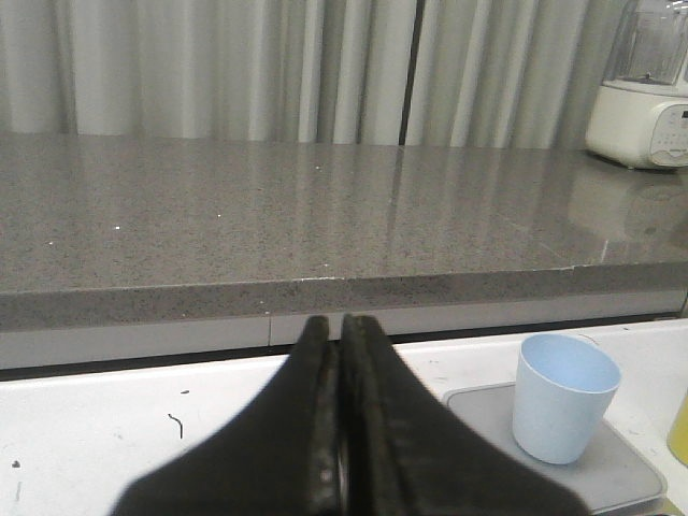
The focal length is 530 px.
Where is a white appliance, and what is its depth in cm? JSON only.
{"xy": [645, 97], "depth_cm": 111.2}
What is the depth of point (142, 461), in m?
0.440
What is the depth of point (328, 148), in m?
1.109
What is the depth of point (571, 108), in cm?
130.4
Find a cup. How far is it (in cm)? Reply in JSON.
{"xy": [564, 392], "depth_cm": 38.6}
